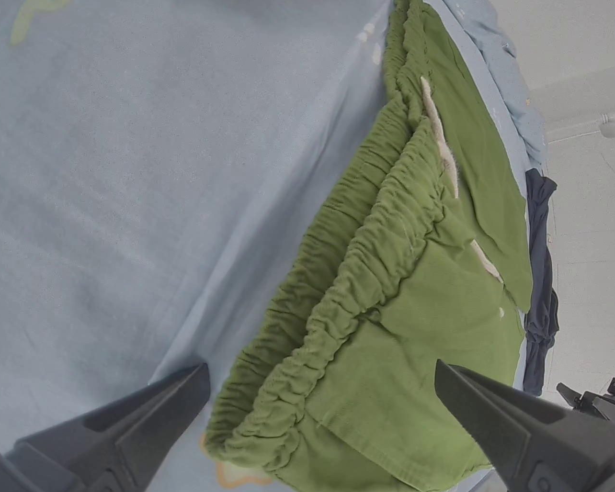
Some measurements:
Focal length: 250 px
As for the spot at pixel x=169, y=311 and the spot at pixel x=279, y=226, the farther away is the spot at pixel x=279, y=226.
As for the spot at pixel x=484, y=87 and the spot at pixel x=178, y=49, the farther away is the spot at pixel x=484, y=87.
The spot at pixel x=224, y=85 lies at roughly 0.088 m from the camera.
The camera sees the spot at pixel x=235, y=143 at a depth of 0.090 m.
The distance from the camera to the spot at pixel x=199, y=126 comes out to 0.082 m.
